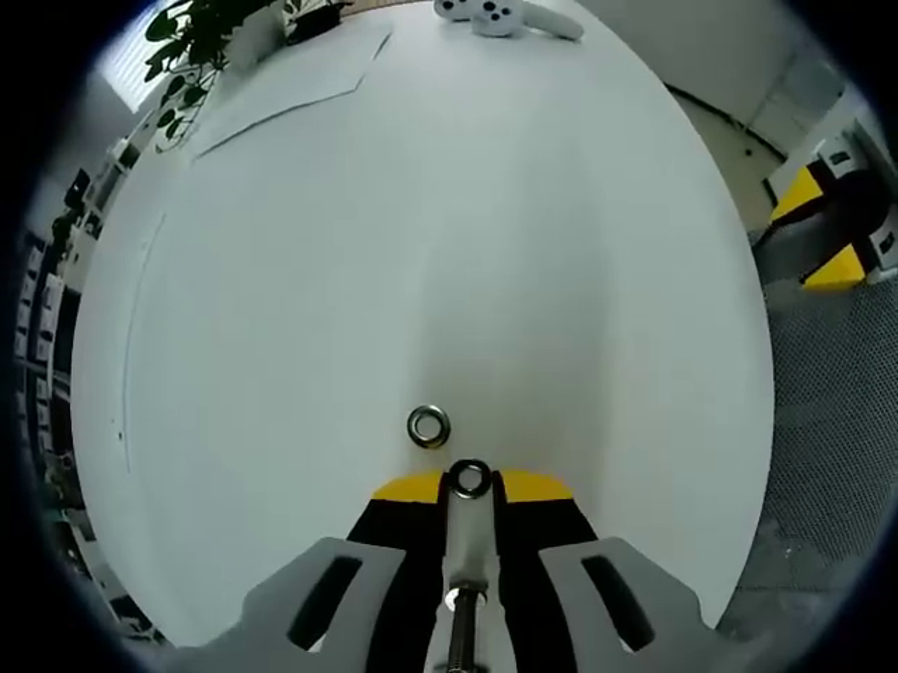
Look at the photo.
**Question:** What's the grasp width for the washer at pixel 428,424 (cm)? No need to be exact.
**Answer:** ~2 centimetres

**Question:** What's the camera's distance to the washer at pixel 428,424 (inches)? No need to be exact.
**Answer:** ~5 inches

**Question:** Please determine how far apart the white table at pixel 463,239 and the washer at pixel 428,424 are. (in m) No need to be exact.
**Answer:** ~0.09 metres

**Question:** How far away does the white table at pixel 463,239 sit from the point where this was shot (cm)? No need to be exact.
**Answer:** ~15 centimetres

